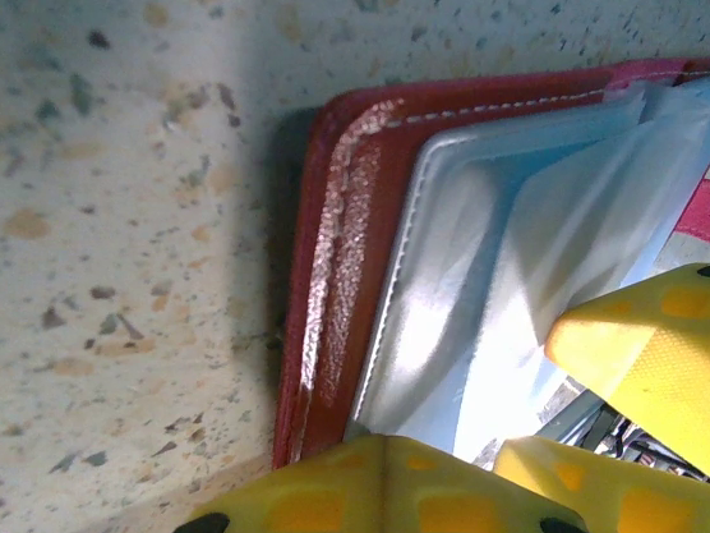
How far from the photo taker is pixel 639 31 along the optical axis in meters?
0.093

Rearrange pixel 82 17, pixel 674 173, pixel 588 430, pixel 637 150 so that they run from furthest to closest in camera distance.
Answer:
pixel 588 430
pixel 674 173
pixel 637 150
pixel 82 17

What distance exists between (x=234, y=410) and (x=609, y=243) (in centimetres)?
10.2

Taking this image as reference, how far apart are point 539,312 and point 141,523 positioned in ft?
0.298

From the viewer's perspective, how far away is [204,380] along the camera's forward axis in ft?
0.209

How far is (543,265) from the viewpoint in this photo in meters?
0.103

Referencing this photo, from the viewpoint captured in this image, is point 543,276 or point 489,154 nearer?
point 489,154

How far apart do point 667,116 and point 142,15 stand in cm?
11.2

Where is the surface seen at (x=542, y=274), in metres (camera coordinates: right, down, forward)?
(0.040, 0.002, 0.105)

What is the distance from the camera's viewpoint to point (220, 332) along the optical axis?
0.061 m

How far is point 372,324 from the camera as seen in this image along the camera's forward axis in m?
0.073

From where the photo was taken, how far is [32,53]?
1.43 inches

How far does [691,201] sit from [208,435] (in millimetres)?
167

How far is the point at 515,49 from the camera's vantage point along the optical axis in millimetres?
71

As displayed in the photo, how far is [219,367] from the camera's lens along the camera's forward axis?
0.064 meters

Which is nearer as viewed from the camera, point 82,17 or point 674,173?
point 82,17

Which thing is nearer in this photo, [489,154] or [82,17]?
[82,17]

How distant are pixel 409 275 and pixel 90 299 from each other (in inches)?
1.61

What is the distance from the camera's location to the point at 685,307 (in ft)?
0.363

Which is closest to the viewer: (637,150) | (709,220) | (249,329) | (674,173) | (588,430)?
(249,329)

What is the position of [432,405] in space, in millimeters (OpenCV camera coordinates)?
(16, 29, 102)

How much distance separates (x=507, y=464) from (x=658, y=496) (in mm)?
26

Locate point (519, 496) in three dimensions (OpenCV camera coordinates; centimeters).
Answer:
(2.2, 3.1, 6.6)
